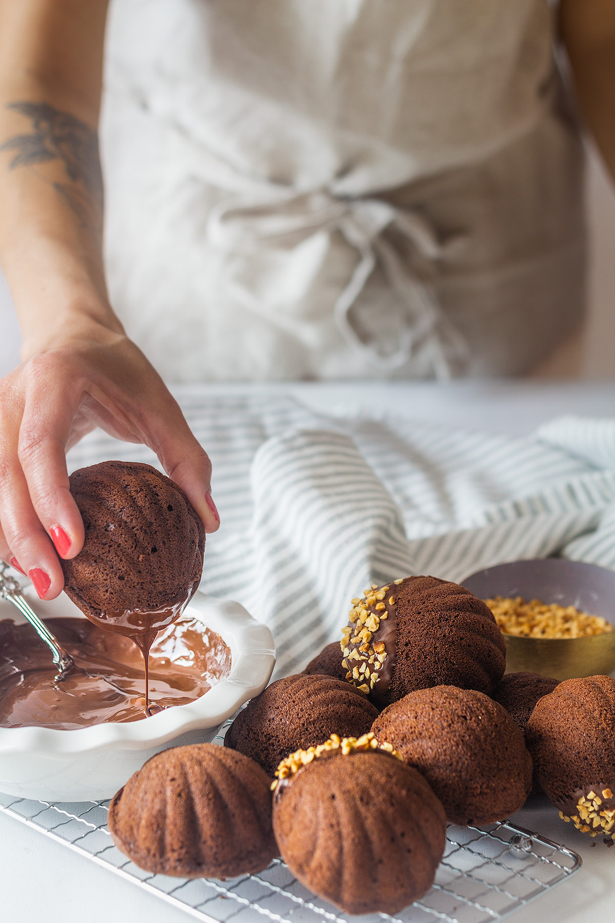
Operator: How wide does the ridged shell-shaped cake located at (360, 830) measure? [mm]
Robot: around 70 millimeters
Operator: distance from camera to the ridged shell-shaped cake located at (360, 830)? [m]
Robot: around 0.497 meters
